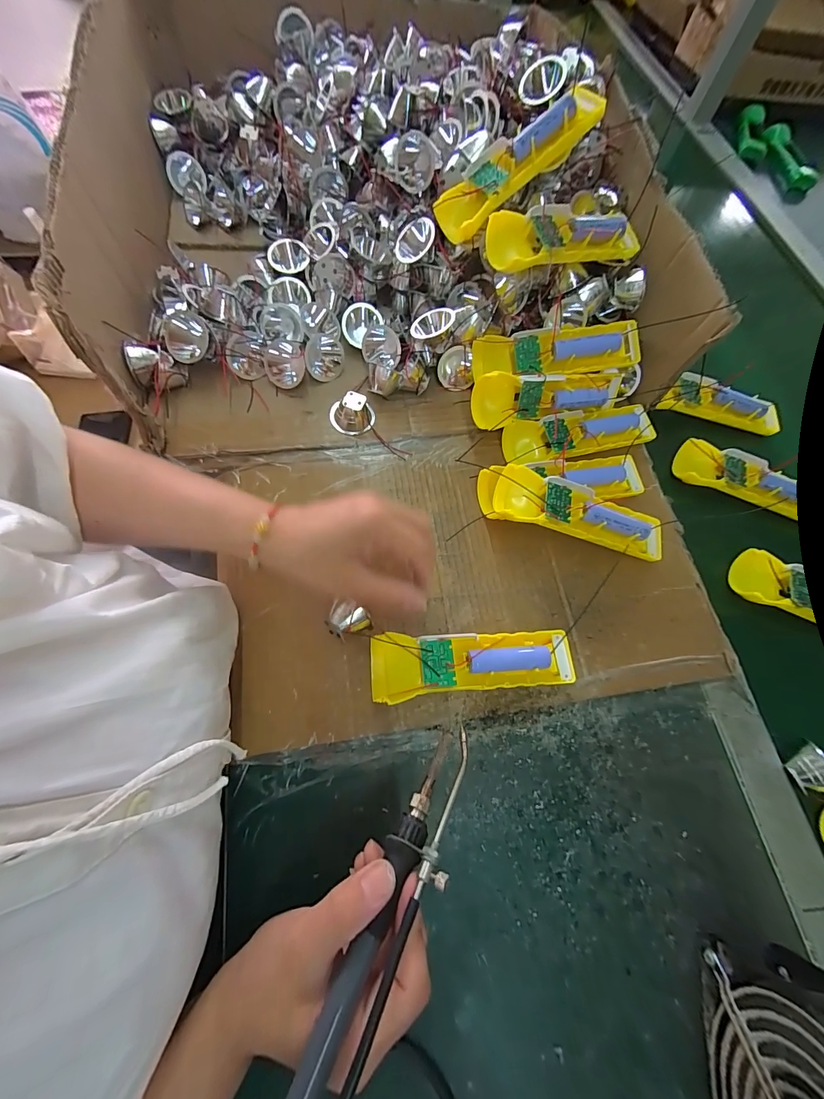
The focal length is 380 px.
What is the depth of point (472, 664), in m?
0.29
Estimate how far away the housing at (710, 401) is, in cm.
42.2
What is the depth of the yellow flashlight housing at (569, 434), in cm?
39.7
